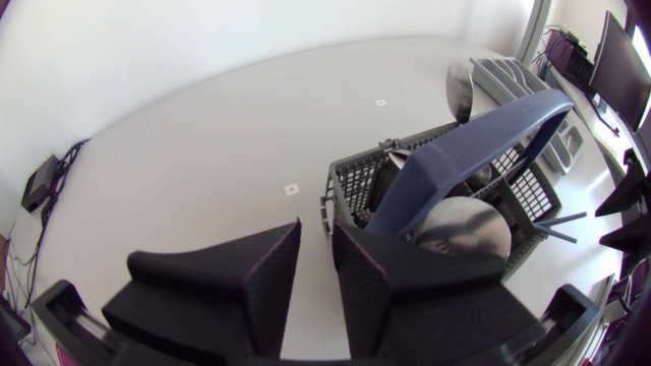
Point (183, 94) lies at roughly 47.2cm from the camera.
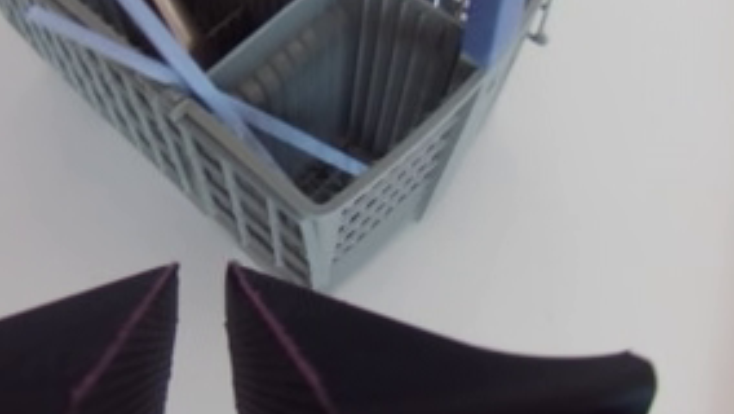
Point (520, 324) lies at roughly 25.7cm from the camera.
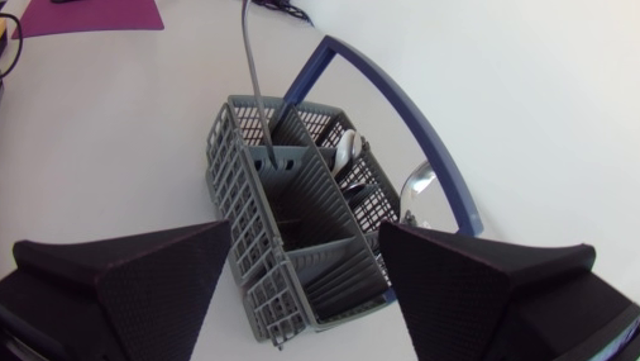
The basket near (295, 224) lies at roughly 28.6cm from the camera.
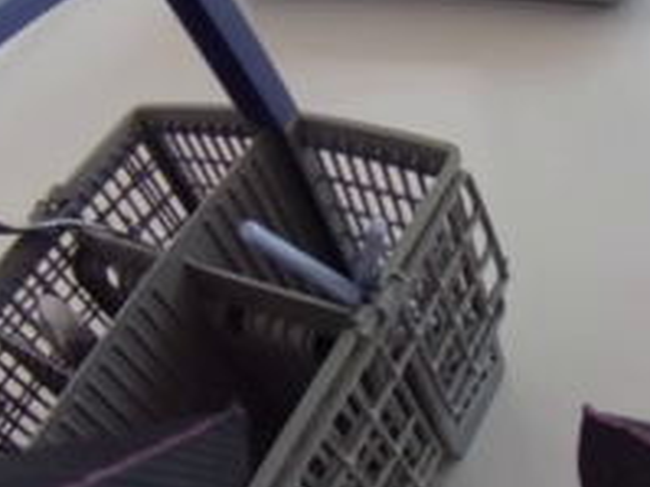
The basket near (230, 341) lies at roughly 24.4cm from the camera.
